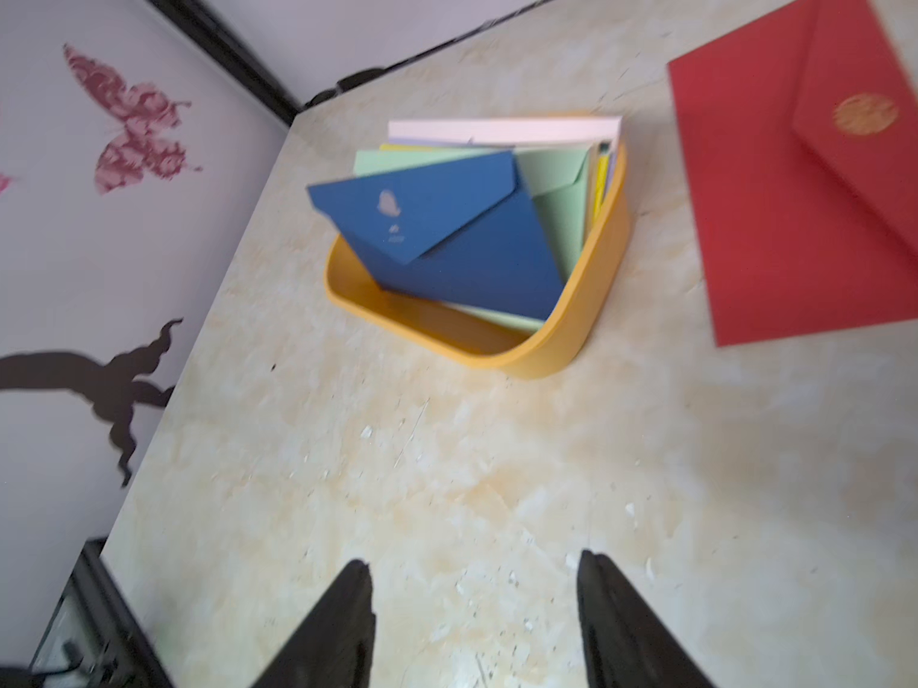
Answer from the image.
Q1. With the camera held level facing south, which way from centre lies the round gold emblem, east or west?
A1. west

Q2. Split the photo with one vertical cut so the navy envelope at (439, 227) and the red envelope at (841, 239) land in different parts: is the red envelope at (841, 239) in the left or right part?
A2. right

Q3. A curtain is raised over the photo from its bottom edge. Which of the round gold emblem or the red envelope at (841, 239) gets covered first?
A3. the red envelope

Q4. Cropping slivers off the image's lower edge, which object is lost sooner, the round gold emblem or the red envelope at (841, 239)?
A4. the red envelope

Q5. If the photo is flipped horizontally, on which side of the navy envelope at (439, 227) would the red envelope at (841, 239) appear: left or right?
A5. left

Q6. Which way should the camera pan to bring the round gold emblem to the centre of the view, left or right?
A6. right

